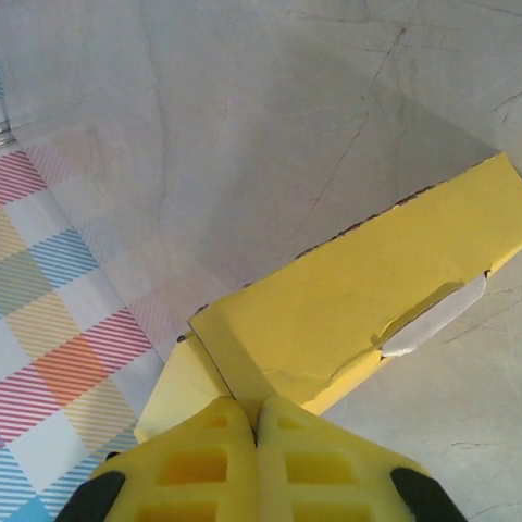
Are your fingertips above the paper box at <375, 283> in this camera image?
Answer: No.
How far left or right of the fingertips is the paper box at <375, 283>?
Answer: Right: 3.1 centimeters.
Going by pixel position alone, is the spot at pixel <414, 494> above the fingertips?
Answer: No.
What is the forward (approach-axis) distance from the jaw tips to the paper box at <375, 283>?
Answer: Roughly 2.9 centimeters.
